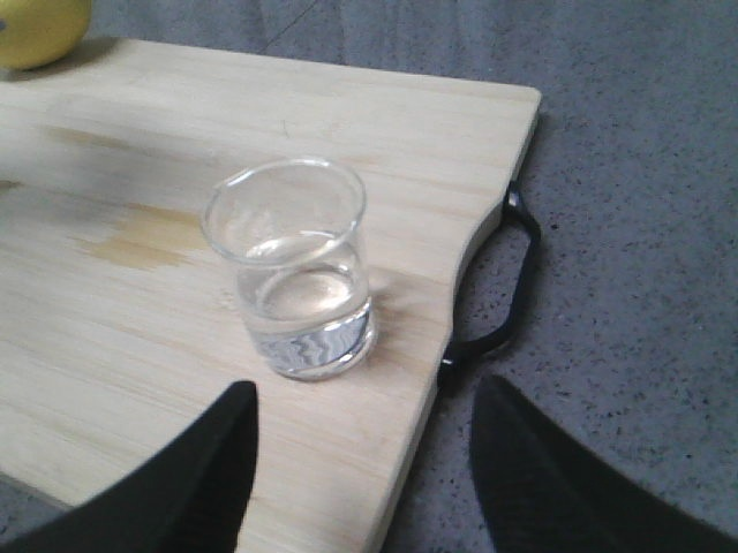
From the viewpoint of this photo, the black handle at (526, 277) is 22.7cm away.
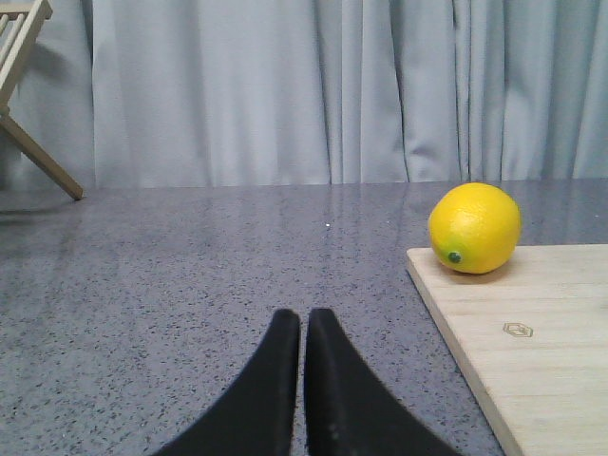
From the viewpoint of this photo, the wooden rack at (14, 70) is 55.9cm away.
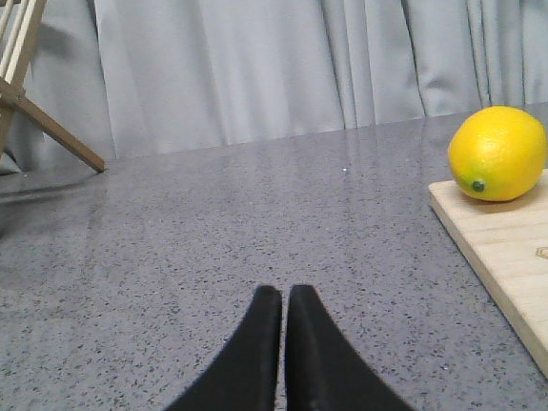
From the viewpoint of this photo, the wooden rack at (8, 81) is 55.1cm away.
